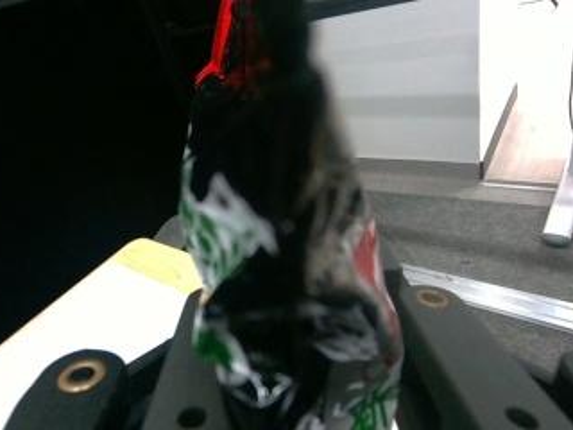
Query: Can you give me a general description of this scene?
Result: A shiny, mostly black package with green, white and red markings is held up close to the camera, between the dark fingers of a gripper. Behind it are a grey floor with a metal strip, a pale wall and an opening onto a wood-look floor. The left side is very dark, with a white surface with a yellowish edge below.
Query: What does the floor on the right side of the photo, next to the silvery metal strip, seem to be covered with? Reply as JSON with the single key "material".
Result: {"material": "carpet"}
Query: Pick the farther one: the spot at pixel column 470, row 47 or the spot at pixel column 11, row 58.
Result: spot at pixel column 470, row 47
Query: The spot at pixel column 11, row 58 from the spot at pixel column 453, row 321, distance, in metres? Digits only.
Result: 1.153
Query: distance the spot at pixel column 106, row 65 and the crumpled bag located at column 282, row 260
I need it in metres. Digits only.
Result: 1.249
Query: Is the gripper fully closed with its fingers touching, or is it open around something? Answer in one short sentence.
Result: The gripper is not fully closed, as its fingers are apart with an item between them.
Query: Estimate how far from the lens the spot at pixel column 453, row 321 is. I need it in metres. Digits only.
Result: 0.071
